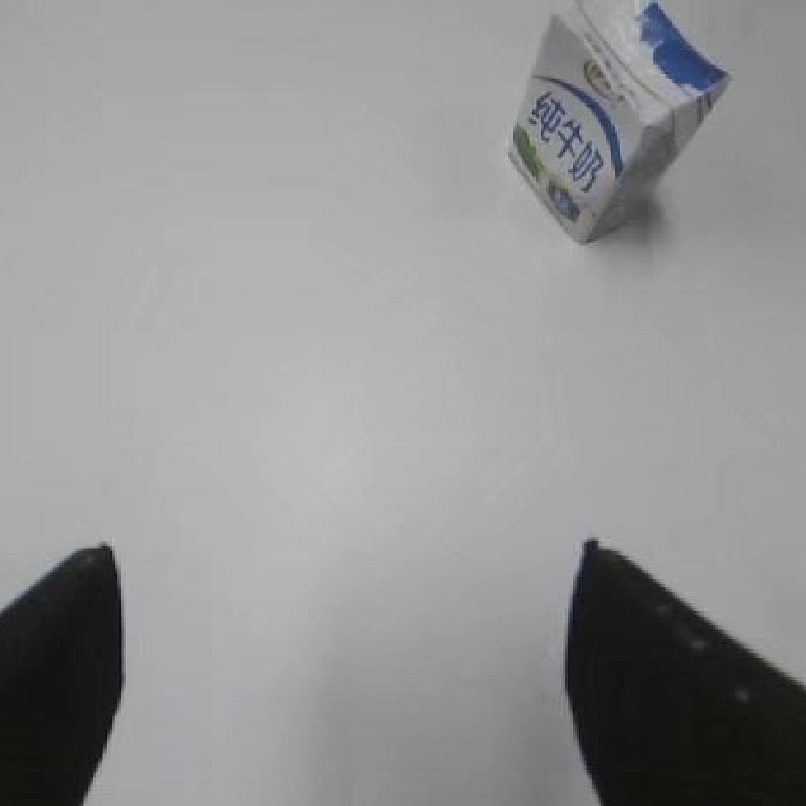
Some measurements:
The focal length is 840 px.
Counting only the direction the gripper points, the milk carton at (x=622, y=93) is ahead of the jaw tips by 0.23 meters.
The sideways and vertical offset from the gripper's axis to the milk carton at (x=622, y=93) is 0.11 meters to the right and 0.06 meters up.
